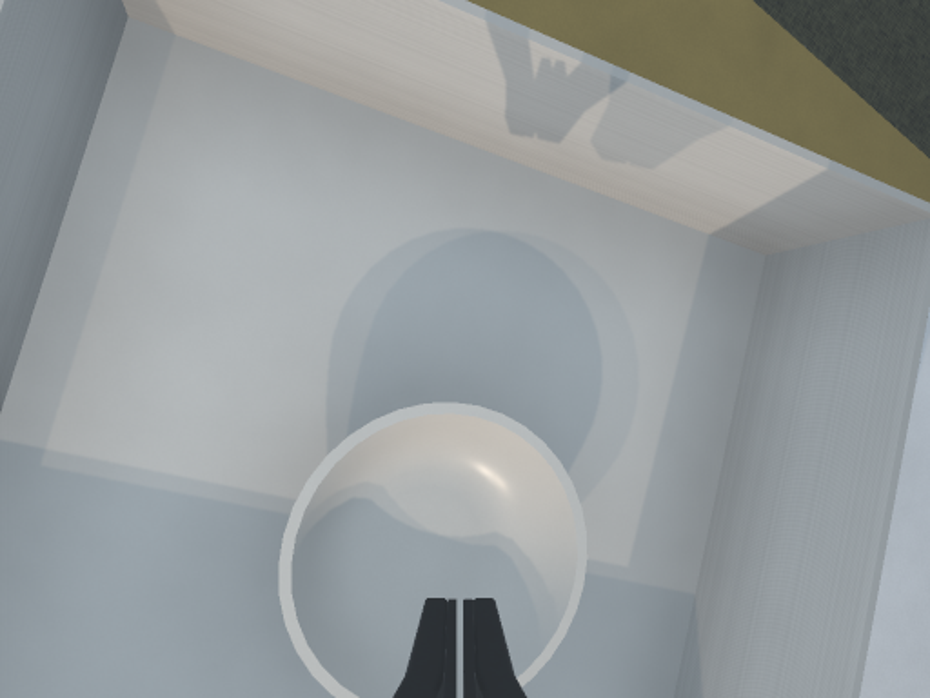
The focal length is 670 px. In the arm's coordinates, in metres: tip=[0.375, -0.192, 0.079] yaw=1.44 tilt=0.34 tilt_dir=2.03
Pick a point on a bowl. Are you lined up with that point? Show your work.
Bowl: pixel (429, 537)
Where the gripper would land: (392, 541)
Error right in the image: about 0.011 m
Error up in the image: about 0.000 m
Image right, in the arm's axes = (cos(yaw), sin(yaw)) = (cos(1.44), sin(1.44)) = (0.130, 0.991)
Image up, in the arm's axes = (-sin(yaw), cos(yaw)) = (-0.991, 0.130)
Move = error right * image right + error up * image up = 0.011 * (0.130, 0.991) + 0.000 * (-0.991, 0.130) = (0.001, 0.011) m
Target = tip + move = (0.375, -0.192) + (0.001, 0.011) = (0.376, -0.181) m
Distance to move = sqrt(0.001^2 + 0.011^2) = 0.011 m
Lined up (within 0.02 m)? 0.011 < 0.02, so yes
